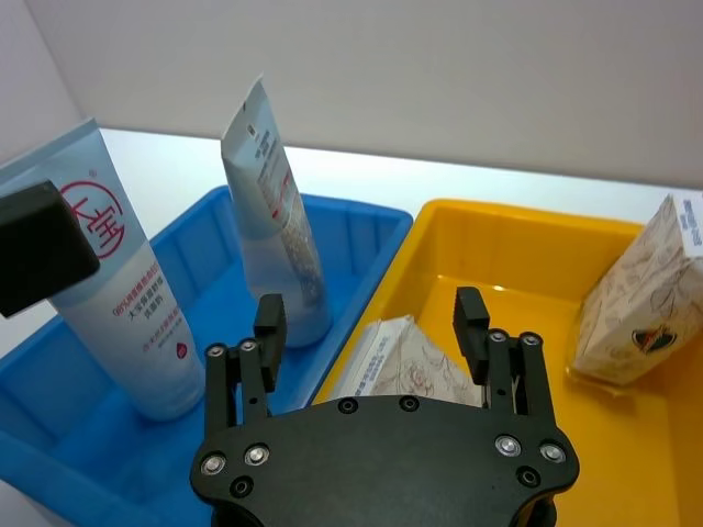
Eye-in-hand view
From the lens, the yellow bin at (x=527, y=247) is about 305 mm away.
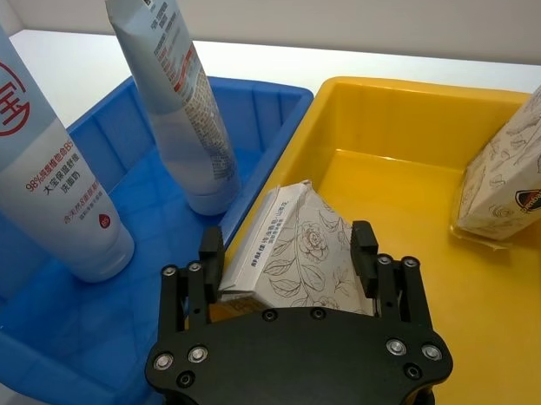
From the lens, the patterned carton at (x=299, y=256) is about 161 mm away.
